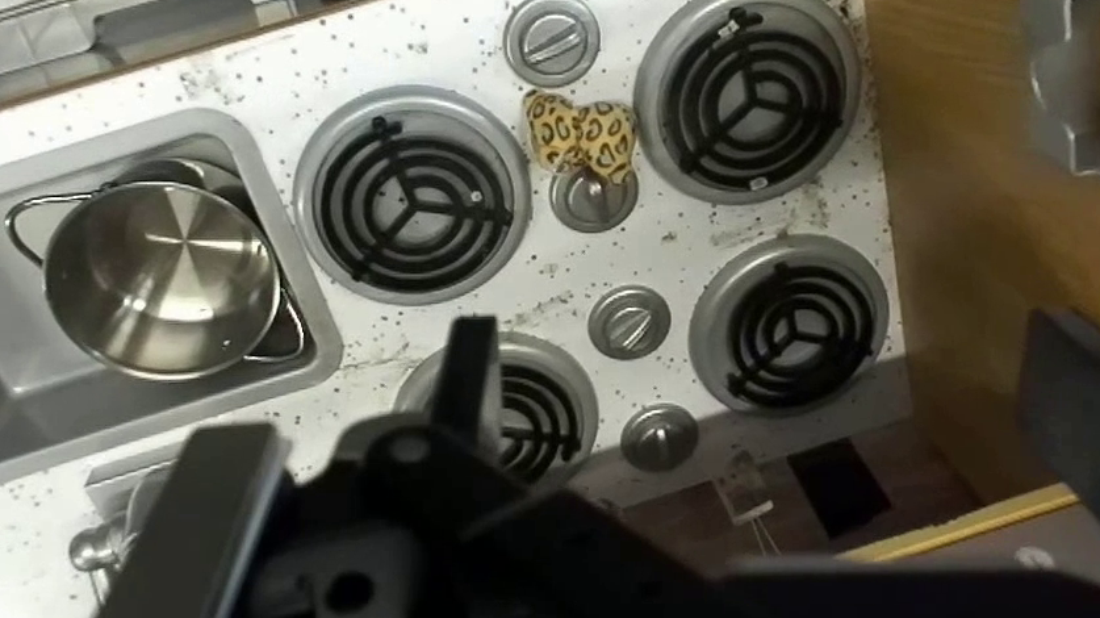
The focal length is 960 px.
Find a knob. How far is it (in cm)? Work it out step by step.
Position in the image: (589, 208)
Edges: (550, 192), (633, 207)
Span in the image = √((633 - 550)² + (207 - 192)²) = 84 px
Actual span ≈ 5.0 cm
Distance = focal length · actual span / span in the image = 960 · 5.0 / 84 = 57.1 cm
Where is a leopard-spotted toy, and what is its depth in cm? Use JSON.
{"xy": [578, 132], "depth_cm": 53.4}
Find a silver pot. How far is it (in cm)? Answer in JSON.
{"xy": [158, 283], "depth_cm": 56.2}
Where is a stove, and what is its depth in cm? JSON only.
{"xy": [568, 272], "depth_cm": 59.3}
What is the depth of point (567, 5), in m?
0.520
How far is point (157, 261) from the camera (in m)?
0.556
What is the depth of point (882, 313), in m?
0.631
